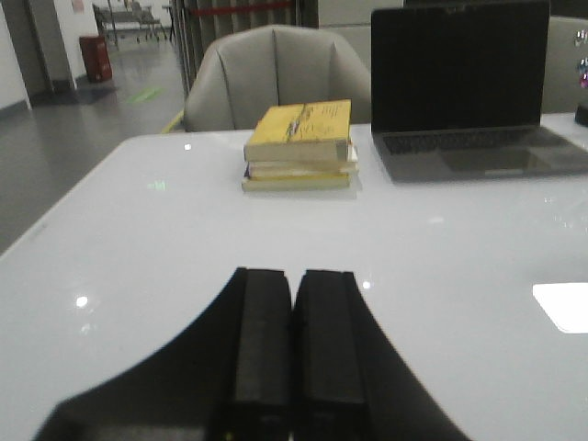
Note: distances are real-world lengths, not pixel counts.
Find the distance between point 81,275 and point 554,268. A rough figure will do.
18 inches.
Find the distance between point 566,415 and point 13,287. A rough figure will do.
19 inches.
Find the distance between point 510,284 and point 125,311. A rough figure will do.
14 inches.
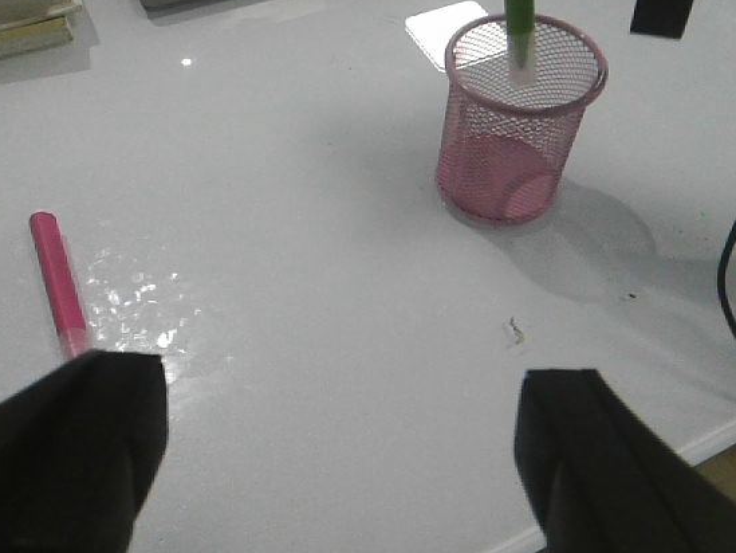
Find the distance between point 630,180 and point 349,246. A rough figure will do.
8 inches.
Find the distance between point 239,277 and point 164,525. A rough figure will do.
6 inches.
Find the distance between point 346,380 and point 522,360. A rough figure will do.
4 inches.
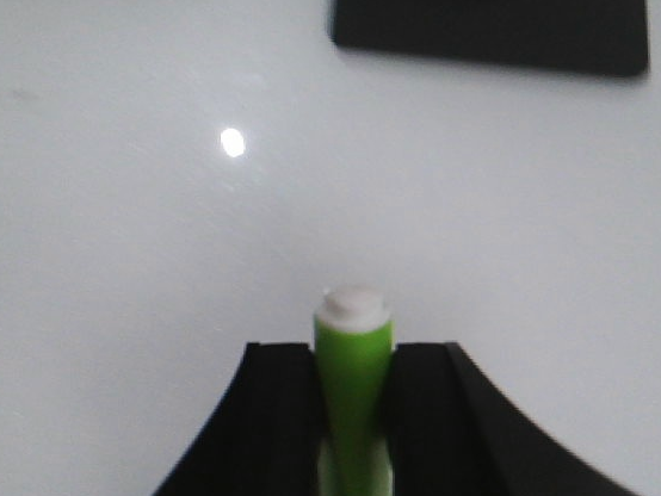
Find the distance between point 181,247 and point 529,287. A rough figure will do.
6 inches.
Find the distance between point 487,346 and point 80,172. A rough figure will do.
8 inches.
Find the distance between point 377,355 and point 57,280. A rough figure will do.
8 inches.
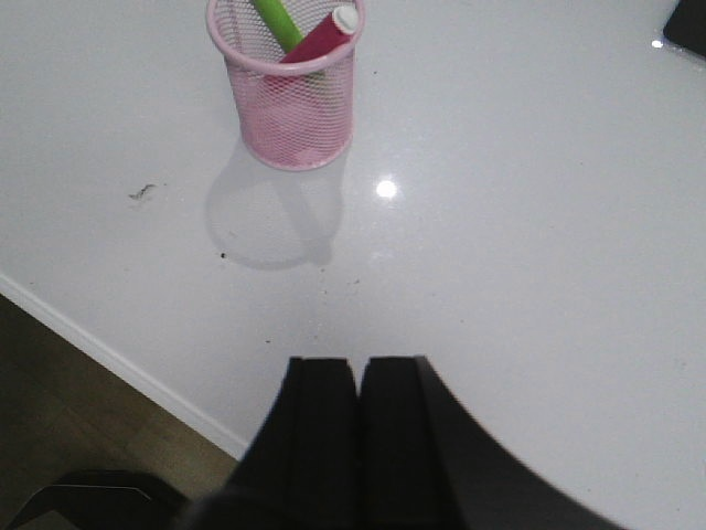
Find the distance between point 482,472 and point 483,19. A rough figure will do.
17 inches.
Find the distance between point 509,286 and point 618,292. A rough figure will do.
3 inches.
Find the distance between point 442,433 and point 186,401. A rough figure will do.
10 inches.
